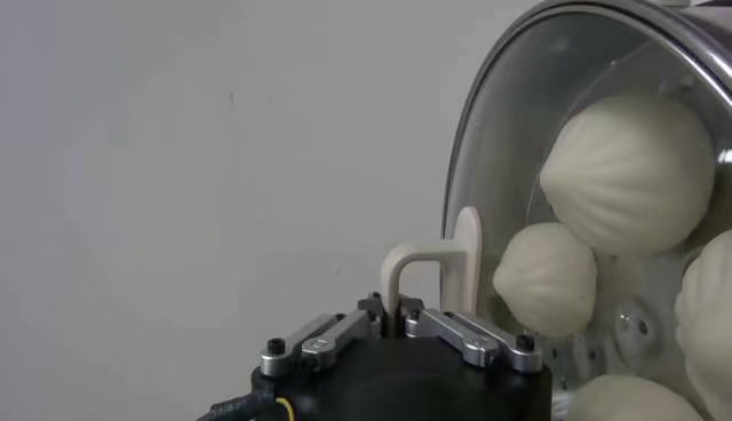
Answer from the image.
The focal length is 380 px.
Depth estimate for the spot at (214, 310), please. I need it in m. It's 0.498 meters away.
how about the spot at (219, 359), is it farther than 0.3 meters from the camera yes
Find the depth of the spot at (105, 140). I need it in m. I'd say 0.466 meters.
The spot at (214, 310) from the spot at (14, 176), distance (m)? 0.297 meters
